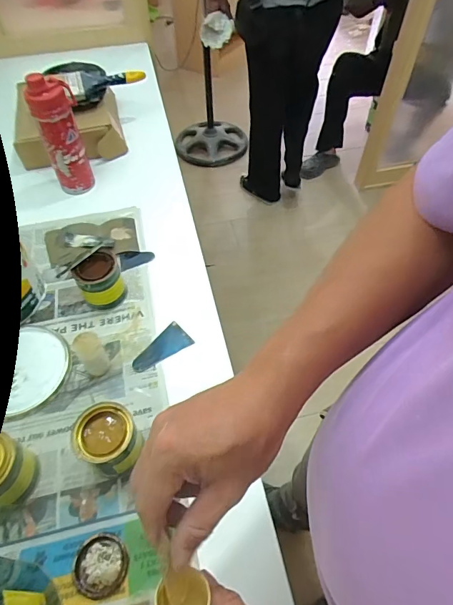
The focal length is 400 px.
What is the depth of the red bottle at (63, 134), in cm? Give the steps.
Opposite edges: (39, 73), (87, 192)
Actual size parallel to the image plane ≈ 24.2 cm
Apparent size = √((87 − 39)² + (192 − 73)²) = 128 px
Distance from the camera = focal length × actual size ÷ apparent size = 400 × 24.2 ÷ 128 = 75.6 cm
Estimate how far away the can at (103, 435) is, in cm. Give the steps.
Opposite edges: (109, 401), (109, 476)
Actual size parallel to the image plane ≈ 9.3 cm
Apparent size = 476 − 401 = 75 px
Distance from the camera = focal length × actual size ÷ apparent size = 400 × 9.3 ÷ 75 = 49.6 cm
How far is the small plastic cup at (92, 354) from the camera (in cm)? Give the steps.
Opposite edges: (79, 334), (105, 374)
Actual size parallel to the image plane ≈ 7.0 cm
Apparent size = √((105 − 79)² + (374 − 334)²) = 48 px
Distance from the camera = focal length × actual size ÷ apparent size = 400 × 7.0 ÷ 48 = 58.3 cm
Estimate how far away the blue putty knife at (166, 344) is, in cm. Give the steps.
Opposite edges: (135, 372), (181, 327)
Actual size parallel to the image plane ≈ 10.0 cm
Apparent size = √((181 − 135)² + (372 − 327)²) = 64 px
Distance from the camera = focal length × actual size ÷ apparent size = 400 × 10.0 ÷ 64 = 62.5 cm
